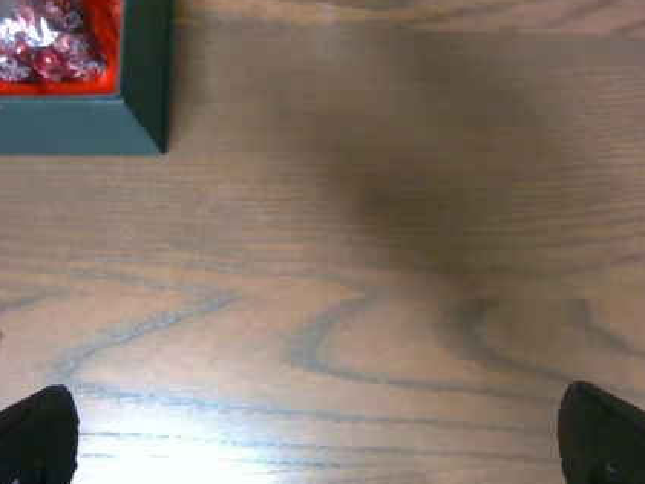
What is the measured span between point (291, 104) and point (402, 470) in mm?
232

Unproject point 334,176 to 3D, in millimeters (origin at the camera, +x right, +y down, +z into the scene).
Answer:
(8, -41, 313)

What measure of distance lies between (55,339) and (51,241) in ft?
0.192

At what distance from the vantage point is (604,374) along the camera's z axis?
0.303 meters

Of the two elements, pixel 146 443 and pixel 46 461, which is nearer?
pixel 46 461

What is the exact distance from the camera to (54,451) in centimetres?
8.9

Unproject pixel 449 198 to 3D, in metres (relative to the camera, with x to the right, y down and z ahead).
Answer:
(0.080, -0.028, 0.315)

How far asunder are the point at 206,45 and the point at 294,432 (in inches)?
9.80

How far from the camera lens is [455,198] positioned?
0.316 m

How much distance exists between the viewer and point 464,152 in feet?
1.054

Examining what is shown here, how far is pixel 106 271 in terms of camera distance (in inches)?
11.57

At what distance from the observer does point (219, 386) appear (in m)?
0.287

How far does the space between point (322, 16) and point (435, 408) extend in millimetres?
260

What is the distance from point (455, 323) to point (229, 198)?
0.158 m

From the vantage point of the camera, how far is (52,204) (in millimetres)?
298

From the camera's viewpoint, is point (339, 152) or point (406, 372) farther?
point (339, 152)

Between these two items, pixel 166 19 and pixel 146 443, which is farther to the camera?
pixel 166 19

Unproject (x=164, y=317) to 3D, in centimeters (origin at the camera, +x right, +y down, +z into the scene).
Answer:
(-9.3, 4.5, 29.2)

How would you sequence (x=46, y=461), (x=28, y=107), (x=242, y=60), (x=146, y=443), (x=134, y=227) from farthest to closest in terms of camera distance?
(x=242, y=60) > (x=134, y=227) > (x=146, y=443) > (x=28, y=107) > (x=46, y=461)

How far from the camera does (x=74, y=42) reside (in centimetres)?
27.3

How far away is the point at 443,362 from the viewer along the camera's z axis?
298mm

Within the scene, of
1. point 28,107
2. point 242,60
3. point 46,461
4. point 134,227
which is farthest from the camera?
point 242,60

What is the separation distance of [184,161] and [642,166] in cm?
29.6
